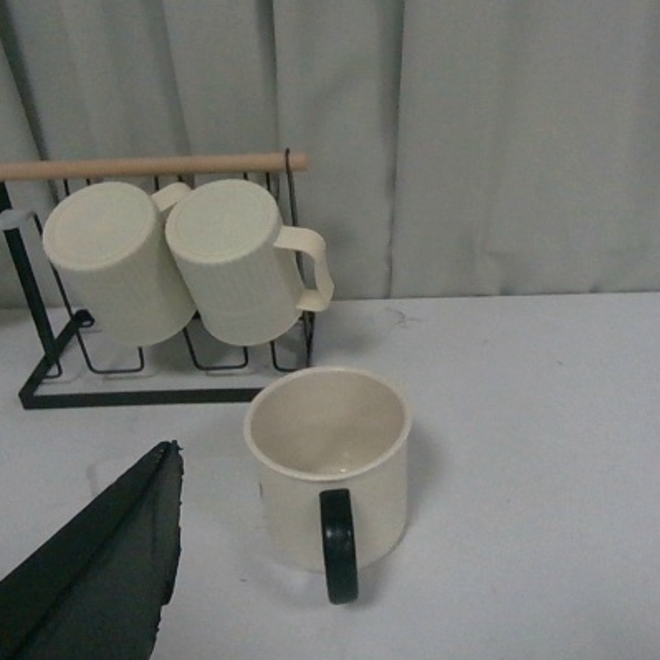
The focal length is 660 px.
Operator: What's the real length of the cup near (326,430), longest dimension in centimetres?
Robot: 13.2 centimetres end to end.
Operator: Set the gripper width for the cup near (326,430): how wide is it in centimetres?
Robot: 8.0 centimetres wide.
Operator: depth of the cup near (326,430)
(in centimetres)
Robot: It's 43.4 centimetres away.
